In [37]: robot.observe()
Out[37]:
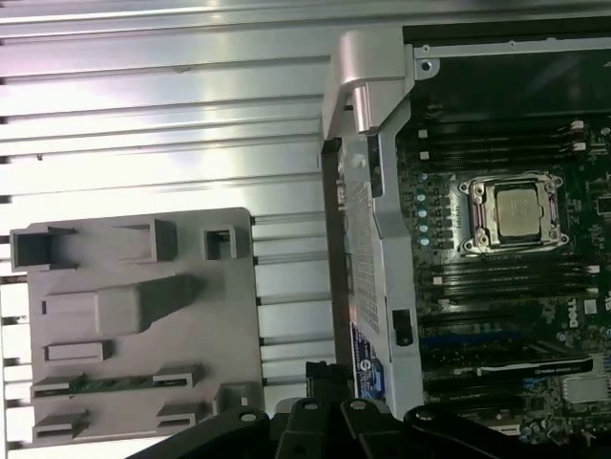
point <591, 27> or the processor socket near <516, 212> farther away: The processor socket near <516, 212>
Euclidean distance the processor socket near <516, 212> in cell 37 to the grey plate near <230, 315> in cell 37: 28.8 centimetres
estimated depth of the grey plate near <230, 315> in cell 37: 36.5 centimetres
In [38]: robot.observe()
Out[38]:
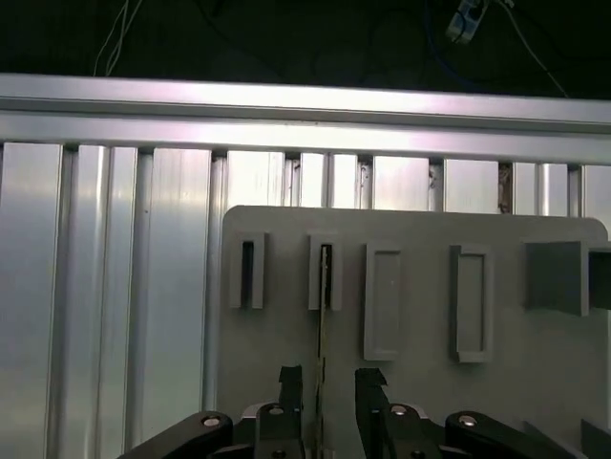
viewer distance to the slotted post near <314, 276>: 17.7 centimetres
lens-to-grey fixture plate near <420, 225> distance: 19.9 centimetres
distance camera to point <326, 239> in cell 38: 17.7 centimetres
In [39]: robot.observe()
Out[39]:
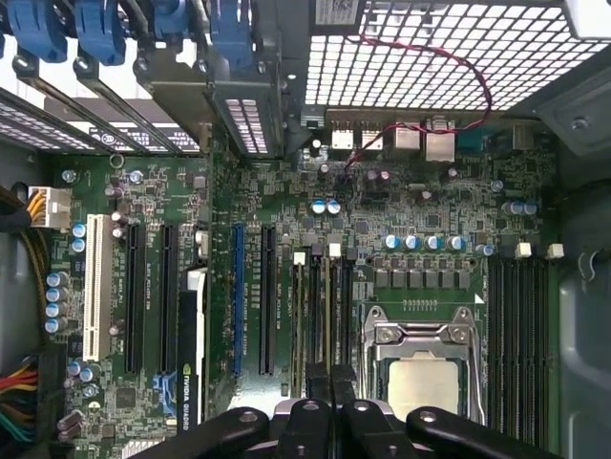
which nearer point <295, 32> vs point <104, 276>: Point <295, 32>
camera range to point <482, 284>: 24.0 centimetres
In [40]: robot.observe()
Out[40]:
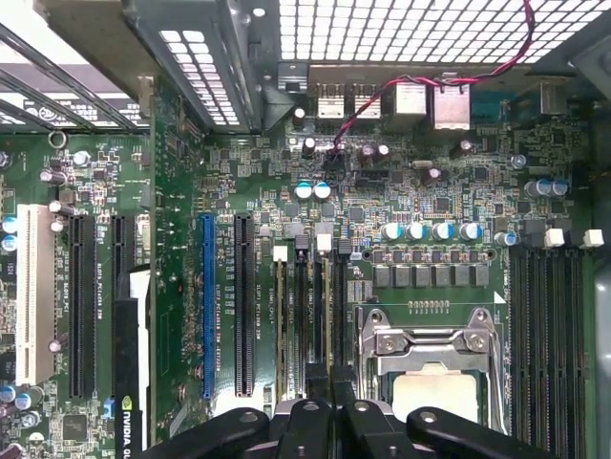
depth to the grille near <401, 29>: 13.7 centimetres
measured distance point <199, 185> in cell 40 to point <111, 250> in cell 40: 5.9 centimetres
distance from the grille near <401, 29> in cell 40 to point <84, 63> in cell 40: 11.0 centimetres
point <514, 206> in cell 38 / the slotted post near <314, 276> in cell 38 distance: 12.2 centimetres
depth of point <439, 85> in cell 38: 106.6 centimetres
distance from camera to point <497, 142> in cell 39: 23.4 centimetres
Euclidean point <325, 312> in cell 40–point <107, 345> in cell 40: 11.2 centimetres
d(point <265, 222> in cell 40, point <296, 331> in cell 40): 5.8 centimetres
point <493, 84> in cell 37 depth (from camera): 27.5 centimetres
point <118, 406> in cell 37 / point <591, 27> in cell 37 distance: 46.6 centimetres
